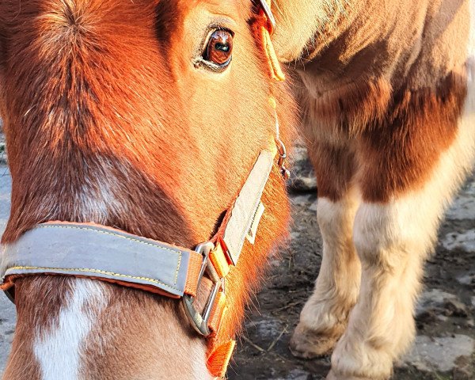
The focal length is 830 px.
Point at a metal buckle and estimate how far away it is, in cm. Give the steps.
Position in the image: (217, 286)
Endpoints: (199, 332), (210, 241)
Size in pixels = sqrt((210 - 199)**2 + (332 - 241)**2) = 92 px
Real size ~ 7.4 cm
Depth = focal length * real size / size in pixels = 830 * 7.4 / 92 = 66.8 cm
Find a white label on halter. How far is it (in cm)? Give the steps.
Position in the image: (255, 223)
Endpoints: (249, 242), (261, 202)
Size in pixels = sqrt((261 - 249)**2 + (242 - 202)**2) = 42 px
Real size ~ 3.8 cm
Depth = focal length * real size / size in pixels = 830 * 3.8 / 42 = 75.1 cm
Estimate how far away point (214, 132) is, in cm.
70.6
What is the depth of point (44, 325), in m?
0.622
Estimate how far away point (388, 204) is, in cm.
100.2
